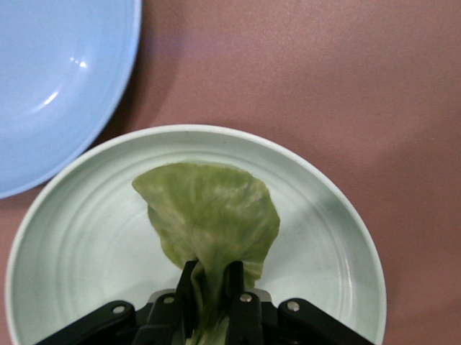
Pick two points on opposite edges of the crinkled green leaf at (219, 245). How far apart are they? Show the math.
Physical span ≈ 5.9 cm
Edges: (172, 262), (279, 224)
Apparent span = √((279 - 172)² + (262 - 224)²) = 114 px
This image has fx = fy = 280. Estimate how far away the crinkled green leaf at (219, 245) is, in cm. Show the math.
Depth = focal length · physical span / apparent span = 280 · 5.9 / 114 = 14.5 cm
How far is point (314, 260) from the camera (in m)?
0.16
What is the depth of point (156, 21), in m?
0.14
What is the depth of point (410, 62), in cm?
14.2
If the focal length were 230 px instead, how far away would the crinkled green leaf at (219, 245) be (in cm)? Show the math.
Depth = focal length · physical span / apparent span = 230 · 5.9 / 114 = 11.9 cm
